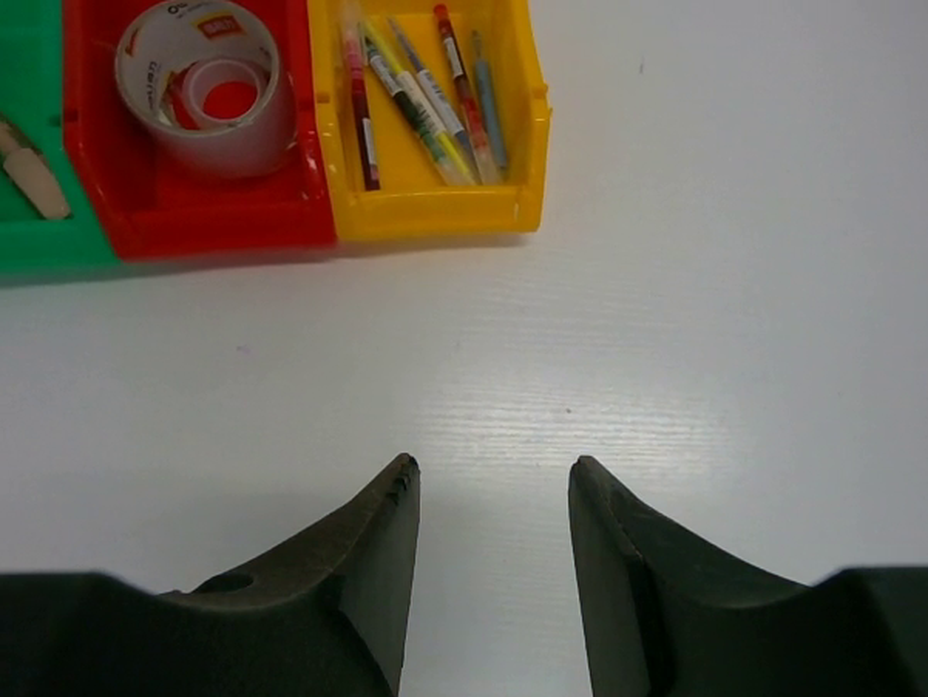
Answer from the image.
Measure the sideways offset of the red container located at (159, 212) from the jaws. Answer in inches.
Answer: Left by 6.9 inches.
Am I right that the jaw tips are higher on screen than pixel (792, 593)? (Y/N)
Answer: Y.
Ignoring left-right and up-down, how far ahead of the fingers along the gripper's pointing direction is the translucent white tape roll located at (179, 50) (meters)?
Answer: Approx. 0.286 meters.
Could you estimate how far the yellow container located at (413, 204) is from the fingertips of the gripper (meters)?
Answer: Approx. 0.225 meters.
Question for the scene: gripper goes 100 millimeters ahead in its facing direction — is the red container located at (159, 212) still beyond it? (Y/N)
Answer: Y.
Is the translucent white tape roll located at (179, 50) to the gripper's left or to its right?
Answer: Left.
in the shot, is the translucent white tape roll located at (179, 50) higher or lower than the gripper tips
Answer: Higher.
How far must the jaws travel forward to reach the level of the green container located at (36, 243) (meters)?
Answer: Approx. 0.183 meters.
